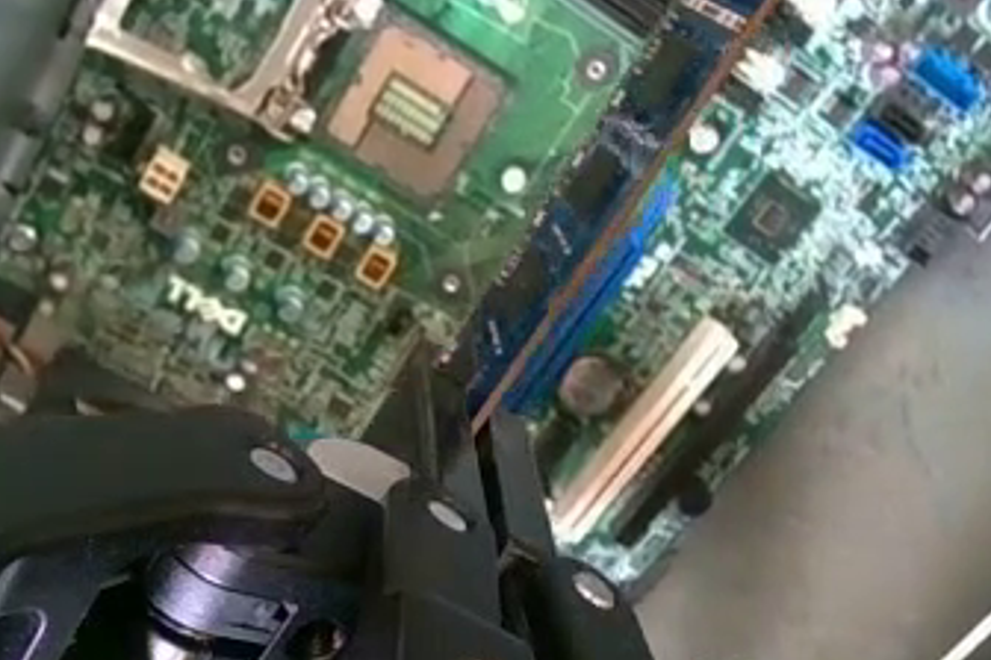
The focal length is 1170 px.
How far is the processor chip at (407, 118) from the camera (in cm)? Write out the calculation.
Physical size ≈ 3.9 cm
Opposite edges: (377, 170), (449, 49)
Size in pixels = √((449 − 377)² + (170 − 49)²) = 141 px
Depth = focal length × physical size ÷ size in pixels = 1170 × 3.9 ÷ 141 = 32.4 cm
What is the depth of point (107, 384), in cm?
31.3
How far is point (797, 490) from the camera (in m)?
0.37
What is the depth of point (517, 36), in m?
0.33
